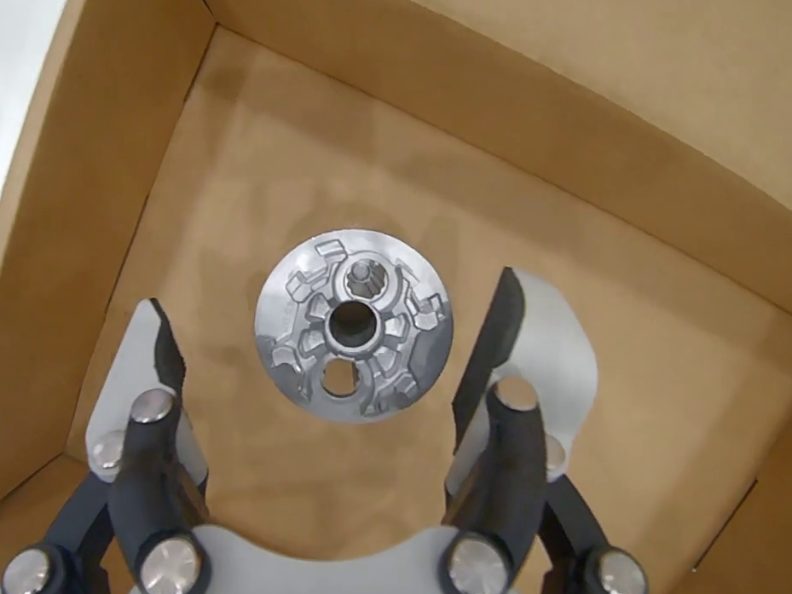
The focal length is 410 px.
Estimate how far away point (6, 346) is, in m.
0.122
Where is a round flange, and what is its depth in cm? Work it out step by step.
Position in the image: (361, 300)
Edges: (255, 325), (452, 325)
Span in pixels = 452 − 255 = 197 px
Physical span ≈ 5.4 cm
Distance = focal length × physical span ÷ span in pixels = 410 × 5.4 ÷ 197 = 11.2 cm
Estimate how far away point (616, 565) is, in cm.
6.9
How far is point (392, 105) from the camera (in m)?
0.161
